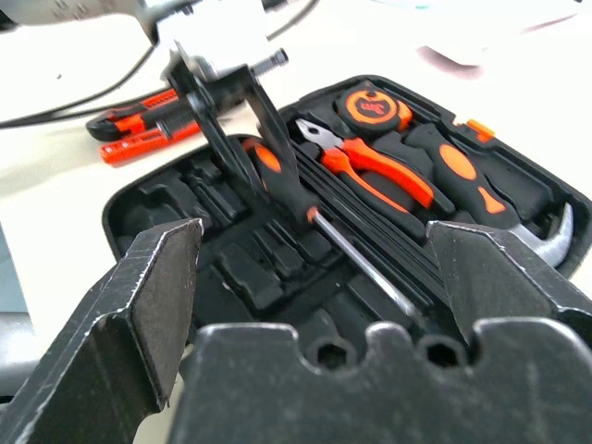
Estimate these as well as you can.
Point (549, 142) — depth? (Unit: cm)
Around 35.1 centimetres.
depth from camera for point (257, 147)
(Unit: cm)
Around 26.3 centimetres.
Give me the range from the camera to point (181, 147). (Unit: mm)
Around 366 millimetres.
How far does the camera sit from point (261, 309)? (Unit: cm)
Around 22.3 centimetres.
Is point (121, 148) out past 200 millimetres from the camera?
Yes.
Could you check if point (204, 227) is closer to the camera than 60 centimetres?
Yes.
